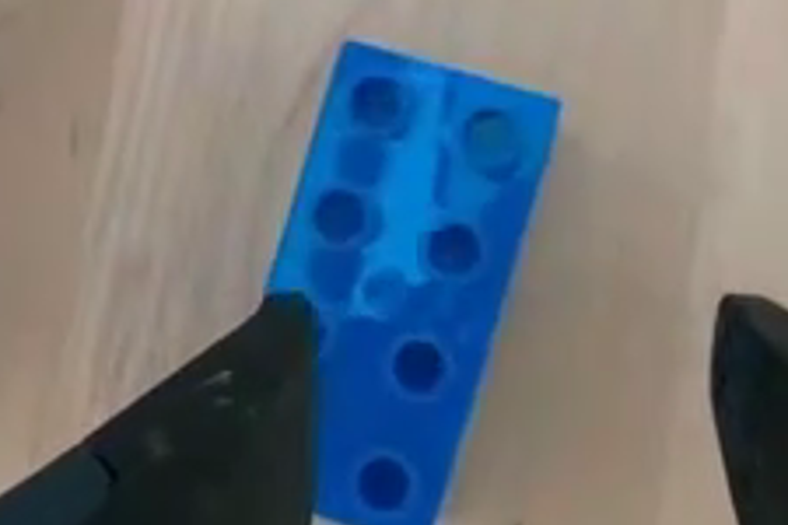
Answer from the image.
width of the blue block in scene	1.2 in
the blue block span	2.4 in
